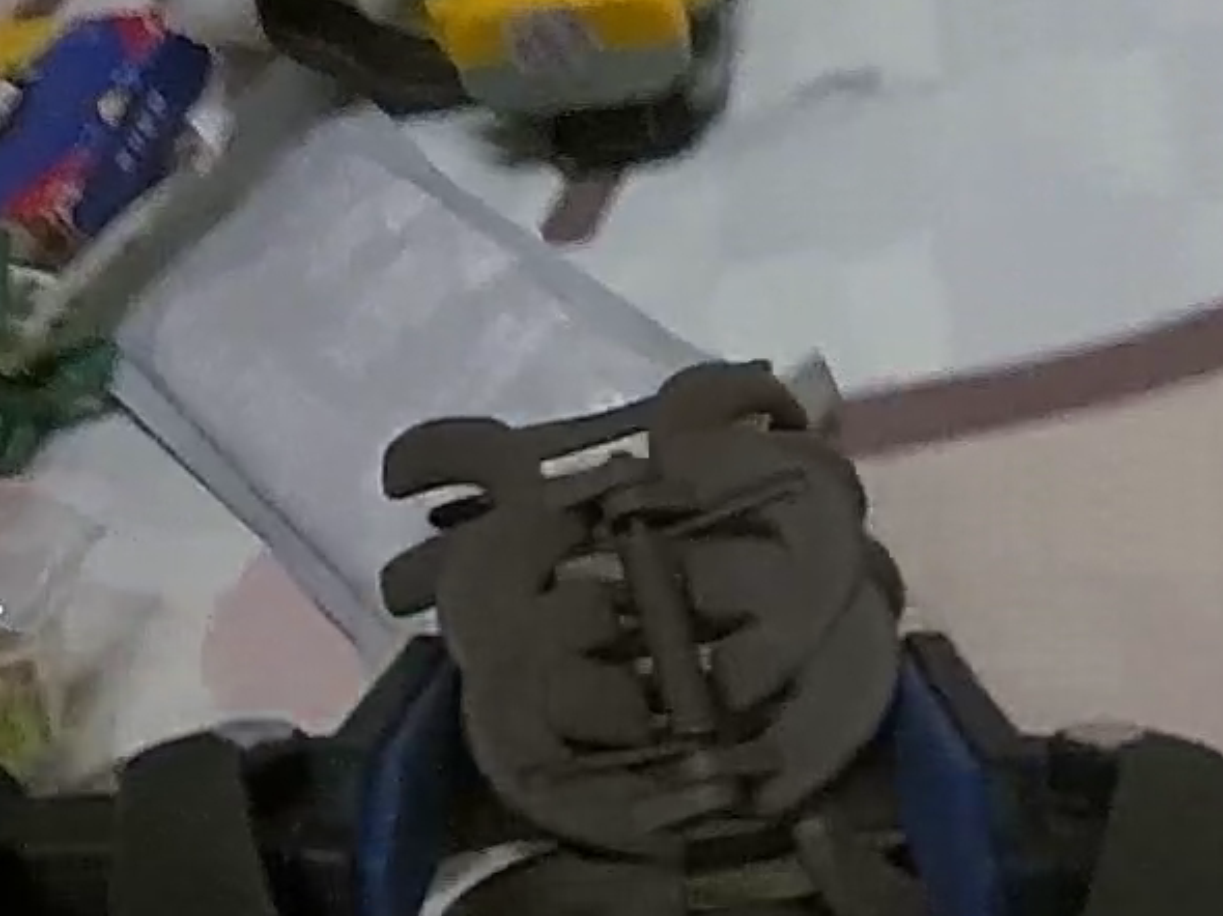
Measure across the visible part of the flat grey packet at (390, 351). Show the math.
Real size ≈ 7.1 cm
Edges: (232, 508), (517, 226)
Size in pixels = √((517 − 232)² + (508 − 226)²) = 401 px
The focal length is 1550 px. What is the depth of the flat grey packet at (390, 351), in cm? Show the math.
Depth = focal length × real size / size in pixels = 1550 × 7.1 / 401 = 27.4 cm
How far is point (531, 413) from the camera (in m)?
0.236
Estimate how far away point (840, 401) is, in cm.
24.3
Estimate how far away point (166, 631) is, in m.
0.259
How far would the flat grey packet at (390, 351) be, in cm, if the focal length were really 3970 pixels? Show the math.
Depth = focal length × real size / size in pixels = 3970 × 7.1 / 401 = 70.3 cm
